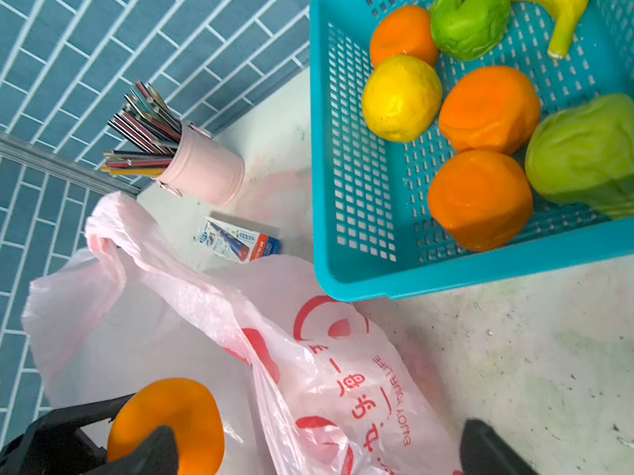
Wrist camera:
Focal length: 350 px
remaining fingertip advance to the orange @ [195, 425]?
Approximately 9.6cm
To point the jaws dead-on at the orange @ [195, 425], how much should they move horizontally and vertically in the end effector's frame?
Left by 7.7cm / down by 12.1cm
